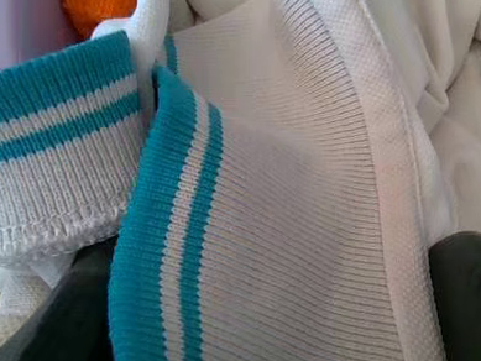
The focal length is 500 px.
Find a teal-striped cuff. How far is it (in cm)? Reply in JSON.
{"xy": [31, 145], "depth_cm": 6.9}
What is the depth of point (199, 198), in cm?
6.9
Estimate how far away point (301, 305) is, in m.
0.08
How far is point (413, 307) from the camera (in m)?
0.08
